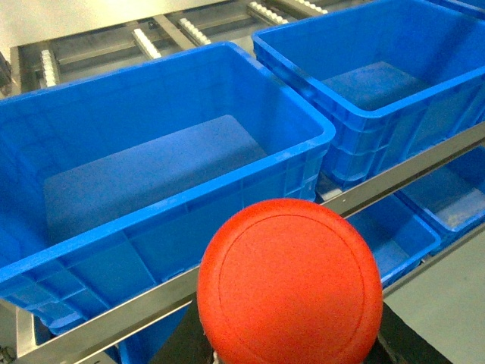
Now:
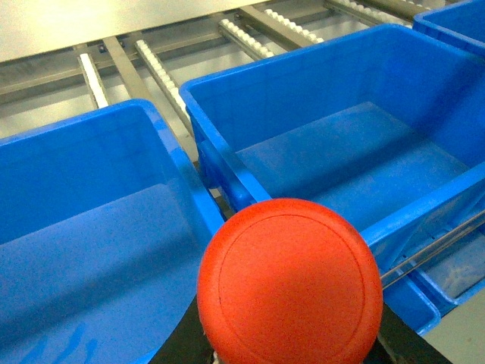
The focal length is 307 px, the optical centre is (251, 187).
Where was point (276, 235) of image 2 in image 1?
moved
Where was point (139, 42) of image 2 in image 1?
[182, 20]
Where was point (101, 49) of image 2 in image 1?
[150, 26]
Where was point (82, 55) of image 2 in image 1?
[136, 30]
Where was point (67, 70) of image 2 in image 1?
[123, 43]
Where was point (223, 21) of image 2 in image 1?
[251, 3]
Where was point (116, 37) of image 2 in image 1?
[164, 15]
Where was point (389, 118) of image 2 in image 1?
[399, 72]
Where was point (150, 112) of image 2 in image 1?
[236, 48]
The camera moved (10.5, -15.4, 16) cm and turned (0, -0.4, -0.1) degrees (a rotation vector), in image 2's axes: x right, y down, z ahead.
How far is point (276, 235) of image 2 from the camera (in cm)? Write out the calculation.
Match in image 1: it moved, so can't triangulate
Estimated depth: about 6.6 cm
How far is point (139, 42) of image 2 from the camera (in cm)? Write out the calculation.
Match in image 1: (182, 20)
Lens distortion: small
Corrected for the turn = (182, 20) rotated by (0, 0.4, 0.1) degrees = (185, 20)
Parallax in x = 185 - 139 = 46 px
Pixels from centre = 185 - 251 = -66 px
Depth = (focal length * move right - pixels from centre * move ahead) / parallax = (307 * 10.5 - (-66) * 16) / 46 = (3223.5 - (-1056)) / 46 = 4279.5 / 46 = 93.0 cm
